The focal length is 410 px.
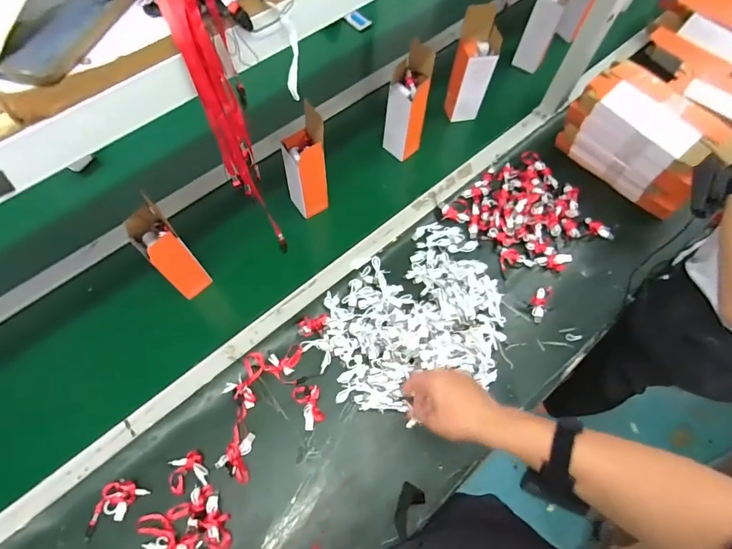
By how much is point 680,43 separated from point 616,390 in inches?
33.93

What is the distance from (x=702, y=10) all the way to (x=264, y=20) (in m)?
1.300

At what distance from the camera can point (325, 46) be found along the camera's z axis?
1112 mm

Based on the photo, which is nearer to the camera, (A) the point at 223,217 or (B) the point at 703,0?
(A) the point at 223,217

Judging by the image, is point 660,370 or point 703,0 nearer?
point 660,370

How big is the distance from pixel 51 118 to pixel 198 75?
0.354 feet

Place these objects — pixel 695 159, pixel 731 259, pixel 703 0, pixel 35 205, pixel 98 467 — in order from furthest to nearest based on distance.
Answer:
pixel 703 0 > pixel 35 205 > pixel 695 159 > pixel 98 467 > pixel 731 259

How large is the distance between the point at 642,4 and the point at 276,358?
5.167ft

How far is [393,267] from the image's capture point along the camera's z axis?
831 mm

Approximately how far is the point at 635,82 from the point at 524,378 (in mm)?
602

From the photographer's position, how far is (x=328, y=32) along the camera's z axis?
1084 millimetres

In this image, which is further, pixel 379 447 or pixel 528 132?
pixel 528 132

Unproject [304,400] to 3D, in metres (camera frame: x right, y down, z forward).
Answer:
(-0.107, 0.219, 0.725)

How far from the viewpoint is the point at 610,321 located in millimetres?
799

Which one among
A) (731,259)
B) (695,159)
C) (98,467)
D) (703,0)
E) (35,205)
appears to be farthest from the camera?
(703,0)

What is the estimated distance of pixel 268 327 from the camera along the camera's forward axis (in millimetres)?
773

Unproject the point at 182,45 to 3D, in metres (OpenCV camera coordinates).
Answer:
(-0.136, -0.170, 0.308)

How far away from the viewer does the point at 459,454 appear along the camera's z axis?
0.692 meters

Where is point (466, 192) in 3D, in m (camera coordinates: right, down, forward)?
(0.219, -0.179, 0.905)

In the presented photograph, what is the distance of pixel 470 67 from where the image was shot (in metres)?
0.867

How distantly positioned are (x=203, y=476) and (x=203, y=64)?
61.1 cm

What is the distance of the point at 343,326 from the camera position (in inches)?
30.16

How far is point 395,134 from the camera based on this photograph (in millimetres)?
897
